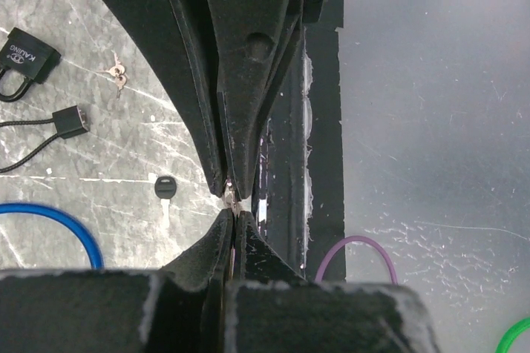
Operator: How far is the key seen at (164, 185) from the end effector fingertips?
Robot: ~280mm
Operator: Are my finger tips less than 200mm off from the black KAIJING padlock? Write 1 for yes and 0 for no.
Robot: 0
